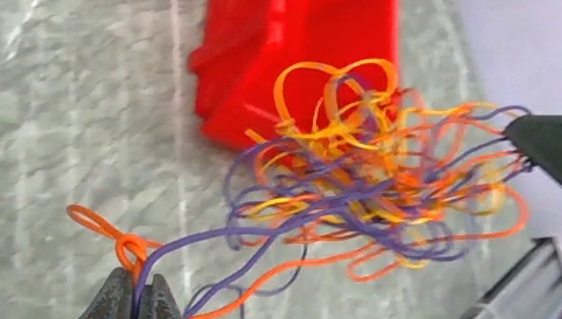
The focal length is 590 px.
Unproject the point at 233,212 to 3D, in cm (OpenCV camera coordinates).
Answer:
(-3.2, 3.5, 38.6)

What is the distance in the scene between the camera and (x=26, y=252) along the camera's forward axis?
27.7 cm

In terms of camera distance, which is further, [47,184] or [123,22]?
[123,22]

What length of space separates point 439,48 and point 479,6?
0.372 feet

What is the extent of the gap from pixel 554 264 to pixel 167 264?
55.8cm

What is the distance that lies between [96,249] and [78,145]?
5.8 centimetres

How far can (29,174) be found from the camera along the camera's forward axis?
28.8cm

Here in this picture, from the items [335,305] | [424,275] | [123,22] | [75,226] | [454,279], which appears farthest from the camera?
[454,279]

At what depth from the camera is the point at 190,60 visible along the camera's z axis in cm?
38.5

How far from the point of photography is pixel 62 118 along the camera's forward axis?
1.018 ft

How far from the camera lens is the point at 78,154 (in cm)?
31.3

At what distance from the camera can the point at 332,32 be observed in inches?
18.41

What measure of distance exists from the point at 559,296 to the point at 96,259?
61.1cm

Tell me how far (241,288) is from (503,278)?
1.238 ft

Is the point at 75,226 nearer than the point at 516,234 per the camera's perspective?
Yes

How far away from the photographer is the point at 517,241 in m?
0.696

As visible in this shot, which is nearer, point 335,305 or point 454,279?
point 335,305

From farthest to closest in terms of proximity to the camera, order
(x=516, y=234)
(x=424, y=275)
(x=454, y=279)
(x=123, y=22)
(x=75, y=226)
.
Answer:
(x=516, y=234) > (x=454, y=279) > (x=424, y=275) > (x=123, y=22) > (x=75, y=226)

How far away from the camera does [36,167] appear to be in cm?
29.1

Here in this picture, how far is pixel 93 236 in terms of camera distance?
30.8 centimetres

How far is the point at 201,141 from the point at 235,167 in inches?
1.15

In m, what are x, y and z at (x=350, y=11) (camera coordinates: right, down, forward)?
(0.048, -0.107, 0.462)

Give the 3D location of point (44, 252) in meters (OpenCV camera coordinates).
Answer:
(-0.120, 0.047, 0.283)
